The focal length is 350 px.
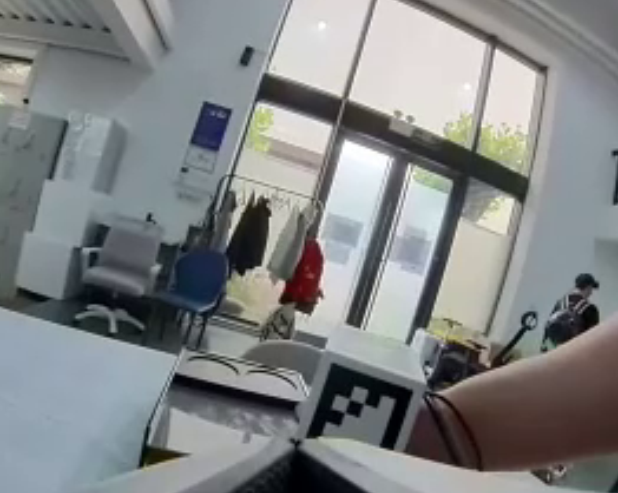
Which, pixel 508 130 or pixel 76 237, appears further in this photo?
pixel 508 130

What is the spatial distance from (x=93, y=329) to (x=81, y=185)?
4.447 ft

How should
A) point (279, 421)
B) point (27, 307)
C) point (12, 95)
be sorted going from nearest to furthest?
point (279, 421) < point (27, 307) < point (12, 95)

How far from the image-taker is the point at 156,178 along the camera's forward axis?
130.52 inches

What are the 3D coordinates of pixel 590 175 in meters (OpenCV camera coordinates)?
(3.833, -1.007, 4.148)

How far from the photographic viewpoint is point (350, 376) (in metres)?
0.20

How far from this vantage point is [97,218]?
9.744ft

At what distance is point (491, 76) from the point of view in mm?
4210

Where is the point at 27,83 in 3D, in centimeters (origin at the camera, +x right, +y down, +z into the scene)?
(-297.9, -179.5, 303.1)

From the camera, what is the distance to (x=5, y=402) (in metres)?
0.34

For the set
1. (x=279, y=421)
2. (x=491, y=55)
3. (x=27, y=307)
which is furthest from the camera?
(x=491, y=55)

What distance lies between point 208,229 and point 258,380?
2873mm

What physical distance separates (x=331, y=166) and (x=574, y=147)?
3316 millimetres

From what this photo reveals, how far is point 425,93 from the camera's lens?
4058 millimetres

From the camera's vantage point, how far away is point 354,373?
0.20 metres

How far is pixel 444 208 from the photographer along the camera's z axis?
4183 millimetres

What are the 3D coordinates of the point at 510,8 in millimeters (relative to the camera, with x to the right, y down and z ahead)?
(2583, -3075, 3810)

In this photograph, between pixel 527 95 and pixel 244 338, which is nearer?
pixel 244 338

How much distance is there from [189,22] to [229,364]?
3.94 metres

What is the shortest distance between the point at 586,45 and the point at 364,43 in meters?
3.14

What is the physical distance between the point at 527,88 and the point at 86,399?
564.4cm

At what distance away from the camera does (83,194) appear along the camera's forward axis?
277.7 cm

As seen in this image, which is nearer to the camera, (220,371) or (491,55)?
(220,371)
